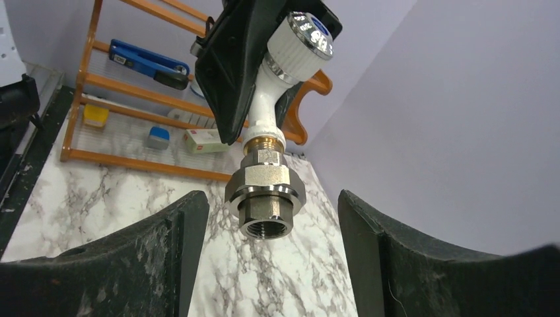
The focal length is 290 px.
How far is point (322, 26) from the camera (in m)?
0.184
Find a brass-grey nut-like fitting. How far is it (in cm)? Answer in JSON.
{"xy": [265, 187], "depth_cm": 13.5}
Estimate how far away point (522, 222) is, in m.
0.518
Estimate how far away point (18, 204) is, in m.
0.421
